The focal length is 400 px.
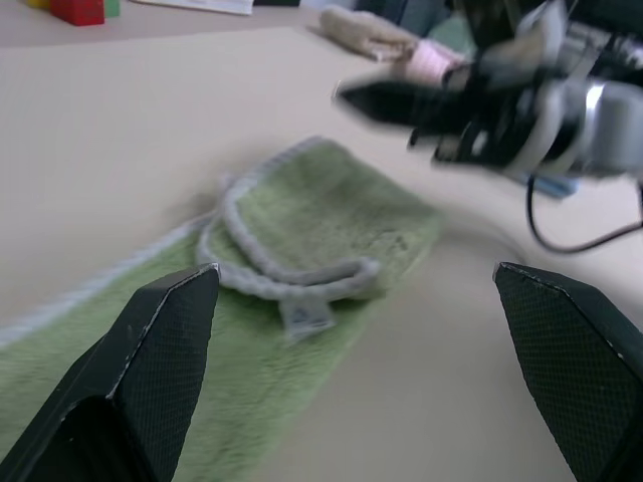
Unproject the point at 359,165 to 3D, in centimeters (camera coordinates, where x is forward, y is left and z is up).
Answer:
(29.1, -2.8, 5.7)

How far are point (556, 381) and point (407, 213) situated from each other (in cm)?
20.3

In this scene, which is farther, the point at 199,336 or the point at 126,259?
the point at 126,259

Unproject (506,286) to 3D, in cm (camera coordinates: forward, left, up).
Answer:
(9.5, -4.5, -1.1)

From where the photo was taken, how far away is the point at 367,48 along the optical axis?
0.650m

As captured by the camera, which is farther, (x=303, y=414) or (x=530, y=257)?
(x=530, y=257)

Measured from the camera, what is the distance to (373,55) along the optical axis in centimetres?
65.7

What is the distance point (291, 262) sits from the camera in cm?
21.1

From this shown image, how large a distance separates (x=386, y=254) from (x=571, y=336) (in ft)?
0.540

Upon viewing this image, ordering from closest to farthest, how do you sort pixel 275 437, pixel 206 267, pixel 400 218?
pixel 206 267, pixel 275 437, pixel 400 218

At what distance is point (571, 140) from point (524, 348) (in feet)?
0.649

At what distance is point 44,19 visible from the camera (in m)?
0.431

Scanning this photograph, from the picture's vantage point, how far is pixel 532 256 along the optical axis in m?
0.320

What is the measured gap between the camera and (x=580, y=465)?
0.067 m

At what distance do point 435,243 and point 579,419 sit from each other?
23.2cm

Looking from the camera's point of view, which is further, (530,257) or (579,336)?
(530,257)

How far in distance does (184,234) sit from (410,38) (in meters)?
0.644

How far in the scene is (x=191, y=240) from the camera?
8.78 inches

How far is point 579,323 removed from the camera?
0.069 meters

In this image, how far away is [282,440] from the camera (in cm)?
15.4

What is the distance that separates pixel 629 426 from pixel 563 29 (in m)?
0.229

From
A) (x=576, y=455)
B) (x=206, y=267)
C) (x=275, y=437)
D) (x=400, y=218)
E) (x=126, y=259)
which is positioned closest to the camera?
(x=576, y=455)

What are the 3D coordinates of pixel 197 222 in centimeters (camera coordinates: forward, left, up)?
(23.7, 7.4, 1.2)
